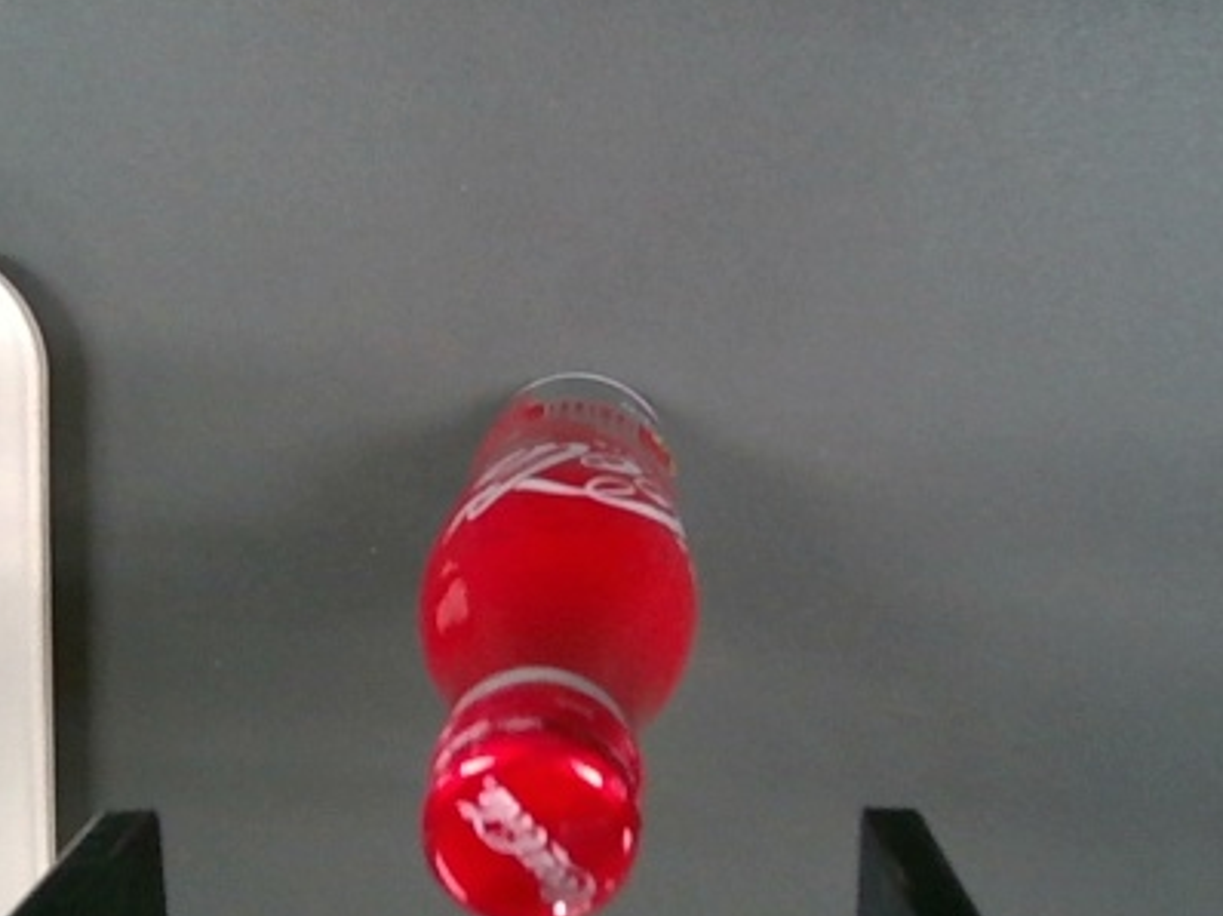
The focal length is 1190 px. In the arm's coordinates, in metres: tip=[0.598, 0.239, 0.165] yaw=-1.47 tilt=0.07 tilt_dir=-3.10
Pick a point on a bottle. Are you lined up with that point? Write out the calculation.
Bottle: at (554, 665)
Going straight down, the gripper lands at: (499, 832)
Gap right in the image ≈ 0.006 m
Gap up in the image ≈ 0.013 m
Image right, in the arm's axes = (cos(yaw), sin(yaw)) = (cos(-1.47), sin(-1.47)) = (0.101, -0.995)
Image up, in the arm's axes = (-sin(yaw), cos(yaw)) = (0.995, 0.101)
Move = gap right × image right + gap up × image up = 0.006 × (0.101, -0.995) + 0.013 × (0.995, 0.101) = (0.014, -0.005) m
New position = tip + move = (0.598, 0.239) + (0.014, -0.005) = (0.612, 0.234) m
Distance to move = √(0.014² + (-0.005)²) = 0.015 m
Lined up (within 0.02 m)? 0.015 < 0.02, so yes
